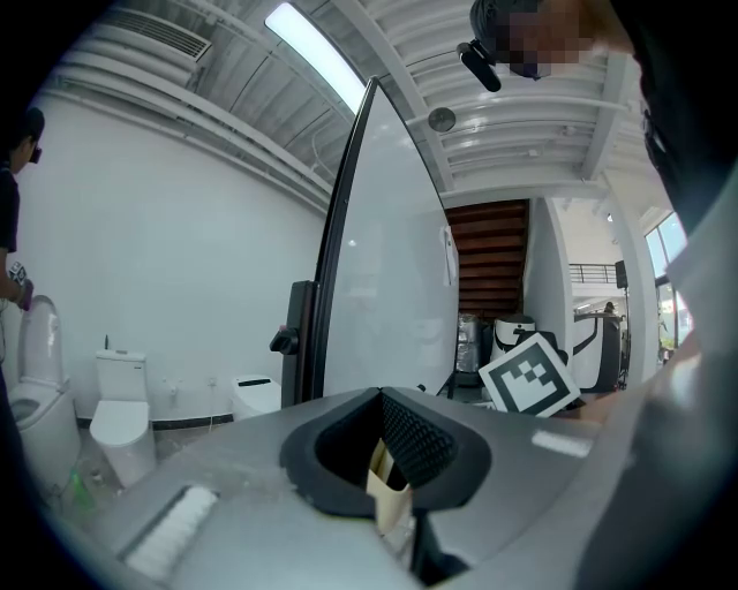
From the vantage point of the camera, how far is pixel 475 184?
1581mm

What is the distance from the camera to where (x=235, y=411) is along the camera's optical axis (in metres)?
1.078

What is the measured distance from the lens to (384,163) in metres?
0.279

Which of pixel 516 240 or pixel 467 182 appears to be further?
pixel 516 240

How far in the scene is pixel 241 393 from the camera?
1.069 meters

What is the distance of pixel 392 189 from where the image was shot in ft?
1.004

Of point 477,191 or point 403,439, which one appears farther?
point 477,191

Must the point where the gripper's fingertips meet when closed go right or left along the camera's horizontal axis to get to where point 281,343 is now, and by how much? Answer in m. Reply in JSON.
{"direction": "left", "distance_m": 0.089}

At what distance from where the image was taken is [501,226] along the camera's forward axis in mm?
1965

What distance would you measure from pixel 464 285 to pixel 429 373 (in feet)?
8.798

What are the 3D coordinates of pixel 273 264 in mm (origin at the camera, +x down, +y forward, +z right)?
(-364, 1730, -1085)

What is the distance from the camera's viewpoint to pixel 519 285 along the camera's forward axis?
2421 millimetres

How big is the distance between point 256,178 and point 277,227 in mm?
608

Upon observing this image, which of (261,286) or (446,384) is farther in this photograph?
(261,286)

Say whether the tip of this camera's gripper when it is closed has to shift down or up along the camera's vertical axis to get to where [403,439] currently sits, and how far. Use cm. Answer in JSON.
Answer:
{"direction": "down", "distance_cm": 2.2}

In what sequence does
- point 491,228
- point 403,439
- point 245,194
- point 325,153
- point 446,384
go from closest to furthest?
point 403,439
point 446,384
point 245,194
point 325,153
point 491,228

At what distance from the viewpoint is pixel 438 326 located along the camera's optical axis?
651 millimetres

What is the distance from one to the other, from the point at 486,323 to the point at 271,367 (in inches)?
129.31

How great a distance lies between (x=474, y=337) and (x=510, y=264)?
1376 millimetres

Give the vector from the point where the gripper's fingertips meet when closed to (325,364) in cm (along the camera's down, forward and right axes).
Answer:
(1.6, 5.9, -5.7)

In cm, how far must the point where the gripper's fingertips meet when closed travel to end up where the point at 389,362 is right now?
20.0

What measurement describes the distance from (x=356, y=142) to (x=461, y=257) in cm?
279.2

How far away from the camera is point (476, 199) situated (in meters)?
1.704

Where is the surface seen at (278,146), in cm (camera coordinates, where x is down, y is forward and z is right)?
(-134.2, 113.8, -84.1)

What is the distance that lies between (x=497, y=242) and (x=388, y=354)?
108.59 inches

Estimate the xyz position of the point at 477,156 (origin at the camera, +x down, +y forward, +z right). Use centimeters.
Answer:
(-147.5, 134.2, 108.5)

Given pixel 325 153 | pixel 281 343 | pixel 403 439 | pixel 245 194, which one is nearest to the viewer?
pixel 403 439
